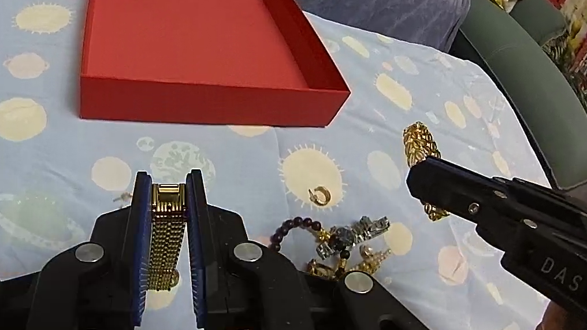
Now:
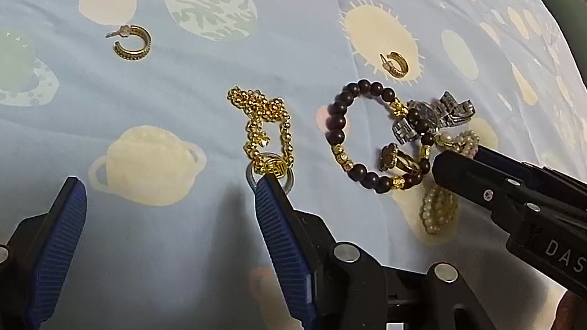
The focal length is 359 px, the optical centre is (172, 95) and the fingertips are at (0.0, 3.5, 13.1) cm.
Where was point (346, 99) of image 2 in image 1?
[282, 231]
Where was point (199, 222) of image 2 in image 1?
[178, 320]
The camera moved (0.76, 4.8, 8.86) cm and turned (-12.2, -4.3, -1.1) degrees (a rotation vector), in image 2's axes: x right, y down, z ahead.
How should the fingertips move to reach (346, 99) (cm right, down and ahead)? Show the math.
Match in image 1: (282, 231)
Lens distortion: too large to triangulate
Depth: about 16.6 cm
Right of the camera: about 8.7 cm
Down from the camera: about 0.2 cm
Offset = (right, down, depth) - fingertips = (8.7, 0.2, 16.6) - (0.0, 3.5, 13.1) = (8.7, -3.3, 3.5) cm
Between the fingers? no
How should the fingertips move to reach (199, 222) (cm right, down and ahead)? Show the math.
Match in image 1: (178, 320)
Lens distortion: too large to triangulate
Depth: about 12.7 cm
Right of the camera: about 1.0 cm
Down from the camera: about 4.7 cm
Offset = (right, down, depth) - fingertips = (1.0, 4.7, 12.7) - (0.0, 3.5, 13.1) = (1.0, 1.2, -0.4) cm
Between the fingers? maybe
